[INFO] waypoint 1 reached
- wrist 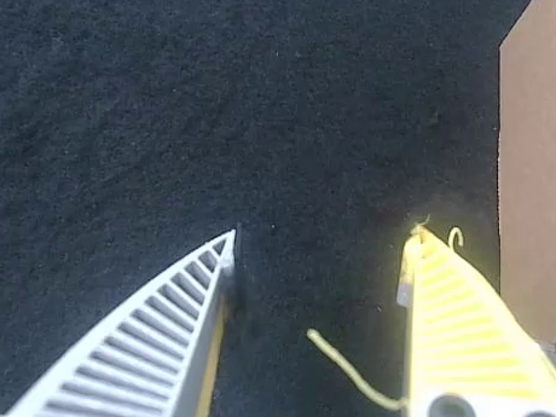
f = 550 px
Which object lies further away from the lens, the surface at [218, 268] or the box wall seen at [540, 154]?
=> box wall seen at [540, 154]
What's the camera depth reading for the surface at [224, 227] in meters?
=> 0.211
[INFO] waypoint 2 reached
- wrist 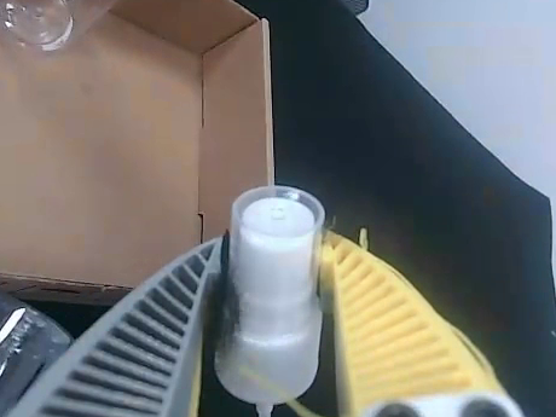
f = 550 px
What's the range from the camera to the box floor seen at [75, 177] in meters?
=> 0.260
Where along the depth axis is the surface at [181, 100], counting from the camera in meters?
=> 0.321
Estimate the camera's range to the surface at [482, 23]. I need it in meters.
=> 1.058
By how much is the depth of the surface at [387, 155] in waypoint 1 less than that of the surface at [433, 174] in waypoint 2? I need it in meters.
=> 0.286
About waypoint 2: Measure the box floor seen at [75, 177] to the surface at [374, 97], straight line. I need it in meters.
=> 0.295
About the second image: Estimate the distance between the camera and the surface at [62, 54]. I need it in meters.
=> 0.271
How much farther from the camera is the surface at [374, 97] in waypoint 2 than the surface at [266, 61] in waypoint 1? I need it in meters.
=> 0.228
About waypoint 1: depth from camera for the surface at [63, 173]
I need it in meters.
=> 0.213
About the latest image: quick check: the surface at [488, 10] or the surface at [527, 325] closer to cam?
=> surface at [527, 325]
